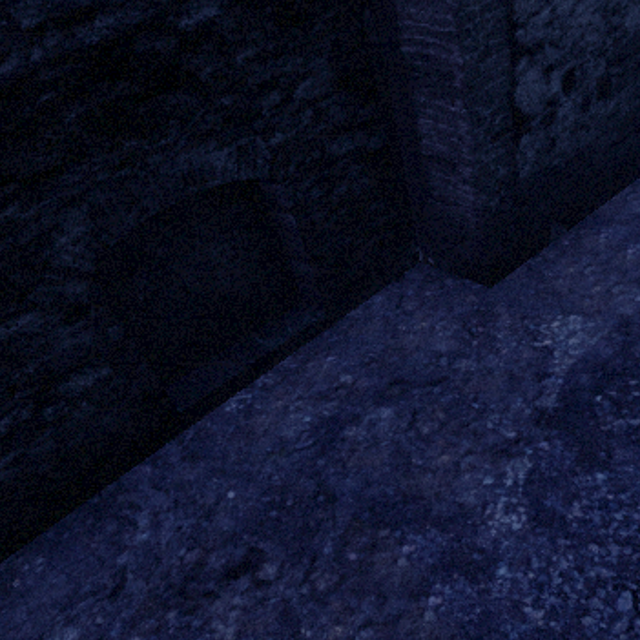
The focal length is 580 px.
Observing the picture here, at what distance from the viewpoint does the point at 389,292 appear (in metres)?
5.14

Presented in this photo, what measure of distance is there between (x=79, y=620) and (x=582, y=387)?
3357mm

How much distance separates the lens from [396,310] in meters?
4.88

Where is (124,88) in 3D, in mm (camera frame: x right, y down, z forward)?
(-1029, -1210, 3527)

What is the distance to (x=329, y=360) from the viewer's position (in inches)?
181

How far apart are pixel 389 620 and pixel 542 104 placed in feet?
12.2

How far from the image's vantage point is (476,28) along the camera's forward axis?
3.84 meters

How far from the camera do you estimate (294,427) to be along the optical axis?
4085mm

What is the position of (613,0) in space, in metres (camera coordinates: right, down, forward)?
(2.17, -2.28, 4.47)

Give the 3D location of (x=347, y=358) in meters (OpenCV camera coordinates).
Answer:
(0.23, 0.33, 4.55)

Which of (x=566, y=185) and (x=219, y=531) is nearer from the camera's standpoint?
(x=219, y=531)

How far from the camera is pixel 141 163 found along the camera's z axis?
145 inches

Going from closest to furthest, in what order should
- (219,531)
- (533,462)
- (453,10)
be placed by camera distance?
(533,462) < (219,531) < (453,10)

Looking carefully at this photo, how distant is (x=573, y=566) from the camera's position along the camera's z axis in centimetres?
264

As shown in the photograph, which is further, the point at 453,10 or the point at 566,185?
the point at 566,185

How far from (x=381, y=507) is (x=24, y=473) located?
2284 mm

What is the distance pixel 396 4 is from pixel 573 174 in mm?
1937

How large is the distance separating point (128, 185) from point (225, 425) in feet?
5.66

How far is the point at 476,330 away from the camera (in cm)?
436

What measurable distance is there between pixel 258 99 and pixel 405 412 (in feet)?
7.26

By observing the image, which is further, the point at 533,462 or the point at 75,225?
the point at 75,225

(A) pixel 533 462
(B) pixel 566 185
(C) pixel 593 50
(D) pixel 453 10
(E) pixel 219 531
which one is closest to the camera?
(A) pixel 533 462

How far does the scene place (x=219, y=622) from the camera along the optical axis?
118 inches
